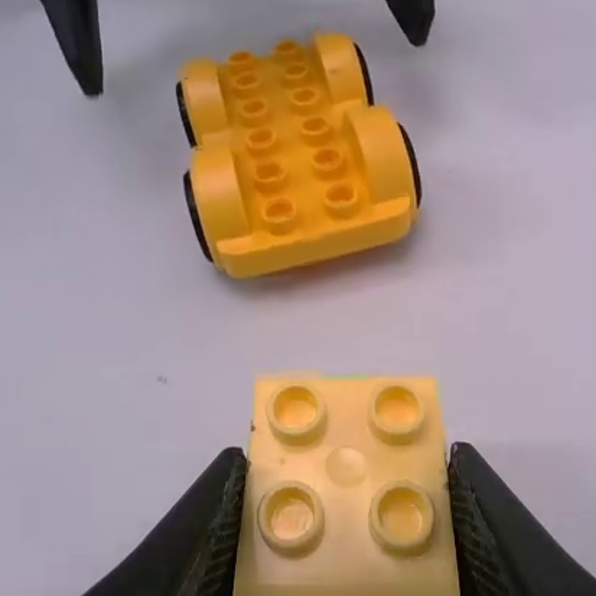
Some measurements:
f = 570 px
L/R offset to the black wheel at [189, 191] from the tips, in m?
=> left: 0.042m
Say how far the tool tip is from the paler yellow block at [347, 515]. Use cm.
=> roughly 1.1cm
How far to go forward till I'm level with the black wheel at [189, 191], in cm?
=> roughly 7.2cm
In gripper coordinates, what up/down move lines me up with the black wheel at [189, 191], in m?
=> up: 0.027m
